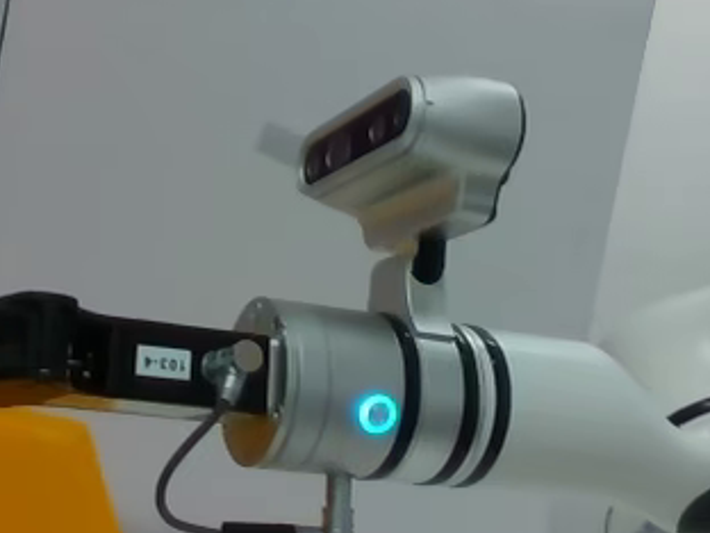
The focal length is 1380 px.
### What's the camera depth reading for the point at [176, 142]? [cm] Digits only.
88.0

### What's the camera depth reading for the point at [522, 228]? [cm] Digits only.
85.0

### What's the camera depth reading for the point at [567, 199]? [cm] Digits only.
84.6

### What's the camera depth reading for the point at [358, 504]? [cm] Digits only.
87.2

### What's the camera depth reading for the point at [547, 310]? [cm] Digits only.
85.0

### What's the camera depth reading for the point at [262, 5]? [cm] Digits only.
86.9

